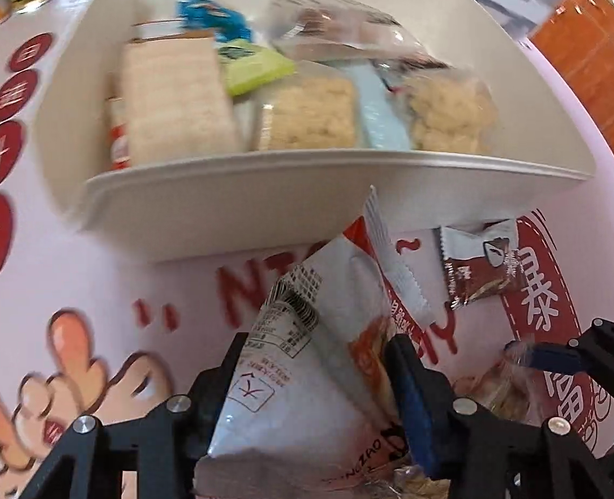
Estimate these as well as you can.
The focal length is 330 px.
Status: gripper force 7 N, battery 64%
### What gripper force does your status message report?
7 N

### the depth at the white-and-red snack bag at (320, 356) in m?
0.091

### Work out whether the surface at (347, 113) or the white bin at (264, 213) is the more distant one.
surface at (347, 113)

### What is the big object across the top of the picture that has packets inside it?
A white open box

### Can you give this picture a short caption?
Gripper holding a snack packet

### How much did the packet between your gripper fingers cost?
Can't tell the price from a photo

